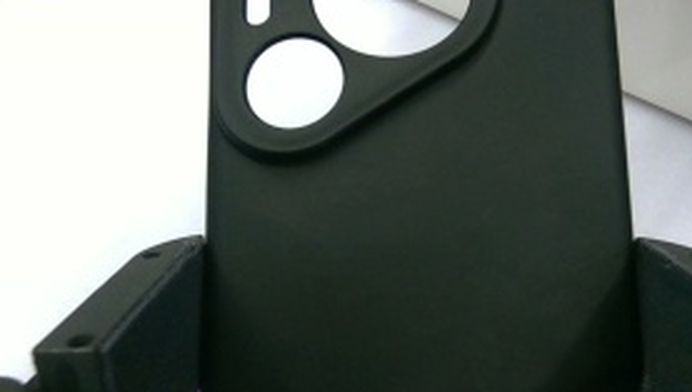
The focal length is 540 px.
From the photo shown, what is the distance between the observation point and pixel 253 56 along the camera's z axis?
93mm

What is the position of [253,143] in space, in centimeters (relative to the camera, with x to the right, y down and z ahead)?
(-1.5, -0.8, 8.8)

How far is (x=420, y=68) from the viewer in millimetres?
89

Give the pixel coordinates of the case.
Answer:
(413,240)

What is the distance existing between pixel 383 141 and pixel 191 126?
190 millimetres

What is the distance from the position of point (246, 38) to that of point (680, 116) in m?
0.243

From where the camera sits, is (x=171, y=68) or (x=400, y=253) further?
(x=171, y=68)

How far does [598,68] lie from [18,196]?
23.1cm

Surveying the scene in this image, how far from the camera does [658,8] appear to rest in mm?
231

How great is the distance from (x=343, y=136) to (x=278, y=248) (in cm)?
2.1

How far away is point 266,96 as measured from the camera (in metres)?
0.275

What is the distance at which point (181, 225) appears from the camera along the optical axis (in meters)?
0.223

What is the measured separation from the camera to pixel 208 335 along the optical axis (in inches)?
3.46

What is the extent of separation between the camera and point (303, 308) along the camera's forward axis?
8.6cm

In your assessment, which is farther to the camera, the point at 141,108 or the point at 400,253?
the point at 141,108

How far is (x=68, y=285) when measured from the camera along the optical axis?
204 mm

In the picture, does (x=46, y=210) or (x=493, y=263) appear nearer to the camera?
(x=493, y=263)

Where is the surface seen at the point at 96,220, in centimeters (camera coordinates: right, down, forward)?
(-10.1, 1.0, 22.4)
